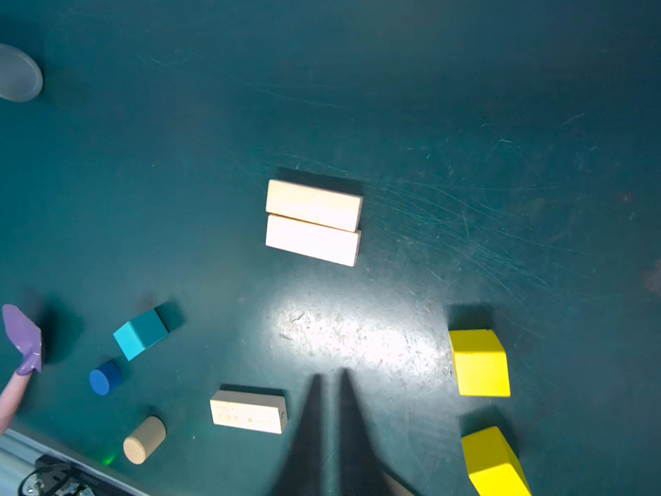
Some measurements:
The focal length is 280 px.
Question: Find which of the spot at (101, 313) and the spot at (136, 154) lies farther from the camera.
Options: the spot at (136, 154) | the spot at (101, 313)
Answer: the spot at (101, 313)

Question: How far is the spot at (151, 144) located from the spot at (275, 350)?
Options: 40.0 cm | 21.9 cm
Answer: 21.9 cm

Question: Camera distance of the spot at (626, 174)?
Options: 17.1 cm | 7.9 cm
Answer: 17.1 cm

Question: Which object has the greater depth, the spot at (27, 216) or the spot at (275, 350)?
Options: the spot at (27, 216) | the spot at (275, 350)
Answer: the spot at (27, 216)

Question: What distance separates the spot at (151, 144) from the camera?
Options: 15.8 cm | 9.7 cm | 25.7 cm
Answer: 25.7 cm

